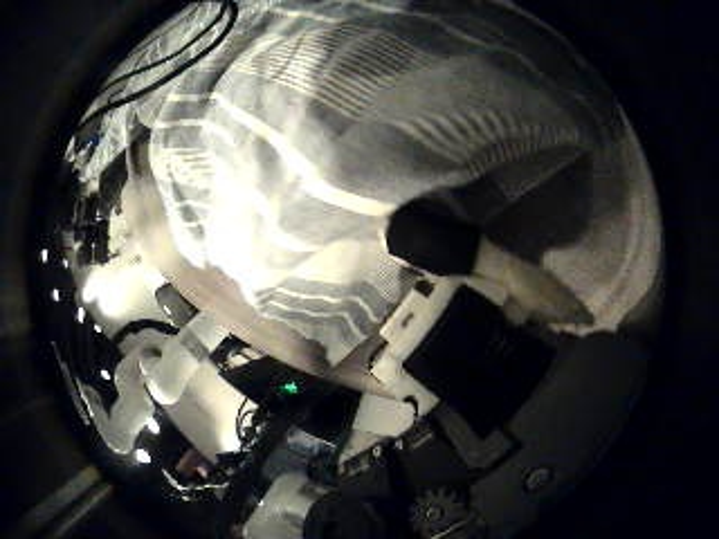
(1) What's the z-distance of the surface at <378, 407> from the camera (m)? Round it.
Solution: About 0.22 m.
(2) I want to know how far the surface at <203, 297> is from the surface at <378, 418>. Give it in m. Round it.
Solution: Estimated: 0.32 m.
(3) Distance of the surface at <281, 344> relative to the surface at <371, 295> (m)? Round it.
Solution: Roughly 0.14 m in a straight line.
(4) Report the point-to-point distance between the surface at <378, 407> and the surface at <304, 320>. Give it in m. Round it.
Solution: 0.22 m
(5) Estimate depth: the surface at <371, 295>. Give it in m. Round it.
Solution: Looks like 0.09 m.
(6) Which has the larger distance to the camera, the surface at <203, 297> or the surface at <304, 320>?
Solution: The more distant is the surface at <203, 297>.
